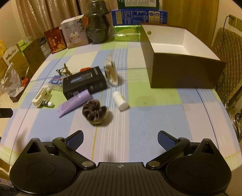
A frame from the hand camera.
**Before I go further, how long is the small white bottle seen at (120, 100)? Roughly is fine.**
around 5 cm

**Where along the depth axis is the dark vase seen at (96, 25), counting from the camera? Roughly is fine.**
around 48 cm

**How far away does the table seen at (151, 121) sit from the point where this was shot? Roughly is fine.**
around 26 cm

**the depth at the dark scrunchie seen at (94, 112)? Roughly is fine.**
around 24 cm

